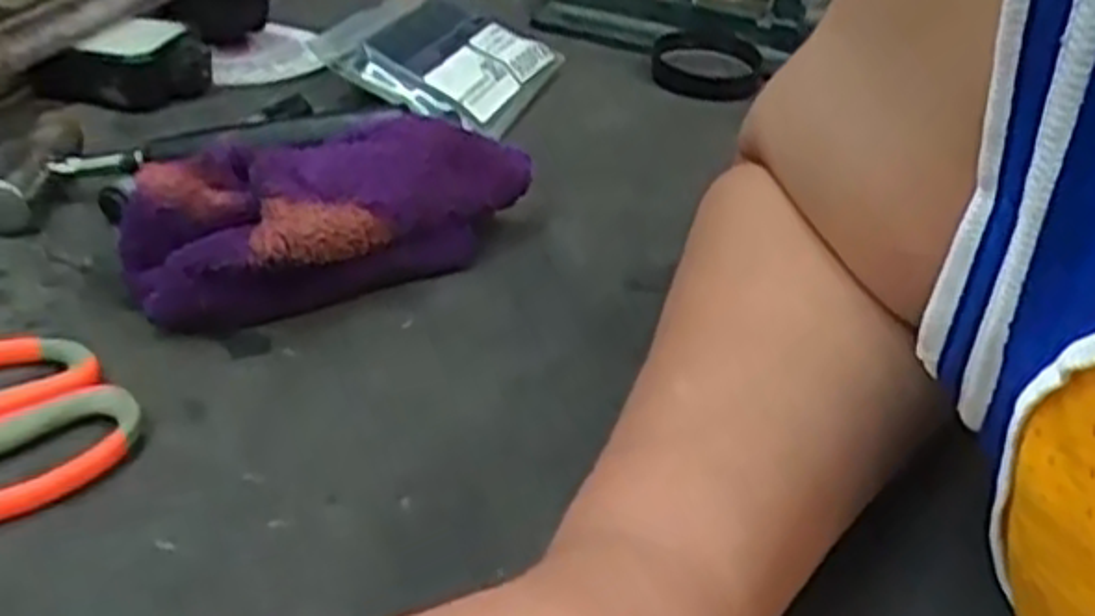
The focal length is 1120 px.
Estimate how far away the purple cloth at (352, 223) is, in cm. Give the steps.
Edges: (119, 257), (532, 174)
Physical span ≈ 17.5 cm
Apparent span = √((532 - 119)² + (257 - 174)²) = 421 px
Distance from the camera = focal length · physical span / apparent span = 1120 · 17.5 / 421 = 46.6 cm
